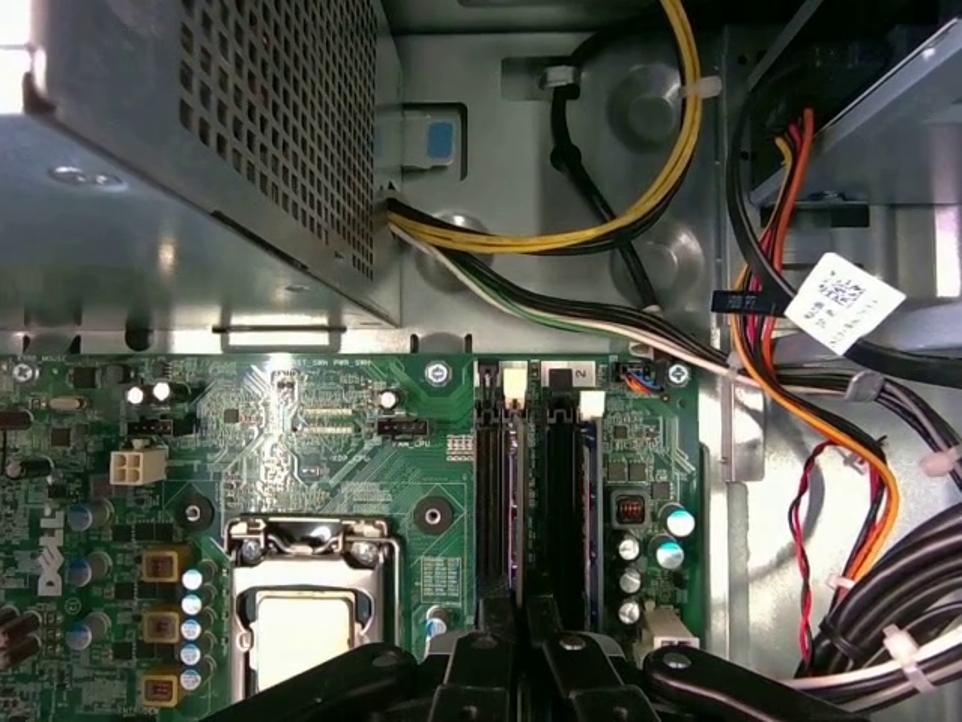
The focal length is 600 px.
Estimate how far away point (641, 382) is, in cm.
17.3
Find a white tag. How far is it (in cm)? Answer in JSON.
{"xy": [842, 301], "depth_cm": 9.9}
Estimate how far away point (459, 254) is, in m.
0.173
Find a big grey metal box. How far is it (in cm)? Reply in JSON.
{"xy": [197, 136], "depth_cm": 6.6}
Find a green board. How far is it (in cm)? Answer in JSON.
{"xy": [302, 423], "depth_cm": 18.4}
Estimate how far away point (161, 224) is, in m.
0.071
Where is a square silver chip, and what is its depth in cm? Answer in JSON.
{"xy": [308, 640], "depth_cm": 17.5}
